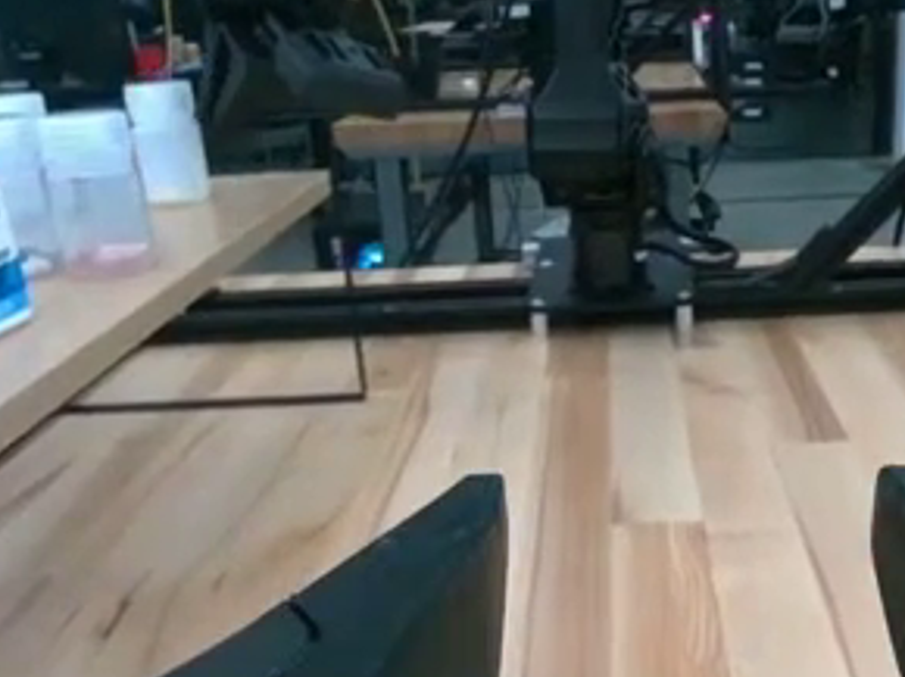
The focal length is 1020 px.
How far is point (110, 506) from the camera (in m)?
0.530
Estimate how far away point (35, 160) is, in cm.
38.0
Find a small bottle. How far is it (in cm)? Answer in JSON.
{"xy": [88, 138], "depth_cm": 38.2}
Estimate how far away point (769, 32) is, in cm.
264.1
